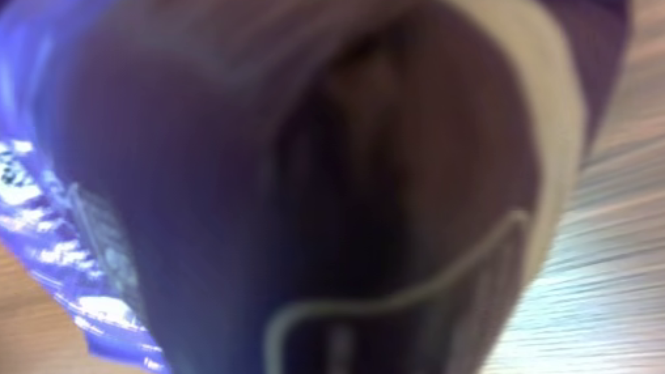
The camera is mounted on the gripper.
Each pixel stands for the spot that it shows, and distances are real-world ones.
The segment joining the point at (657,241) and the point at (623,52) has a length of 5.4 centimeters.
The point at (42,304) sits 23.9 centimeters from the camera.
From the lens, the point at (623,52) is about 10.4 centimeters away.
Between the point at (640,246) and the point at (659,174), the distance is 2.2 centimeters.
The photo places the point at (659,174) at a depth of 11.4 centimeters.
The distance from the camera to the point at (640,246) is 12.3 centimeters.
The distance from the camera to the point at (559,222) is 12.6 centimeters.
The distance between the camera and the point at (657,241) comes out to 12.1 centimeters.
